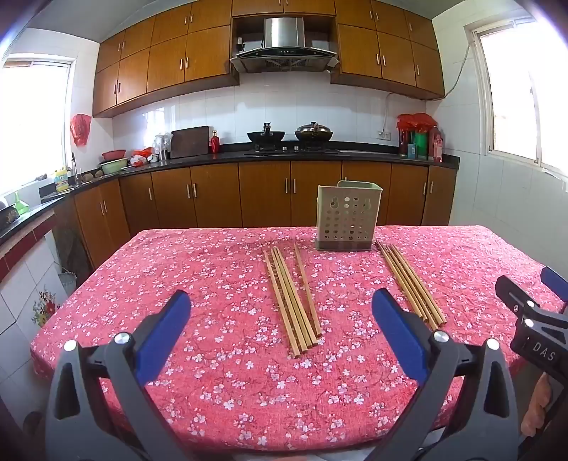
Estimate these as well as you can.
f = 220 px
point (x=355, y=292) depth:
338 millimetres
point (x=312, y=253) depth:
466 millimetres
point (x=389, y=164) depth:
1521 millimetres
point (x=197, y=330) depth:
263 millimetres
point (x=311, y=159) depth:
1522 millimetres
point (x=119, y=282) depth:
339 millimetres
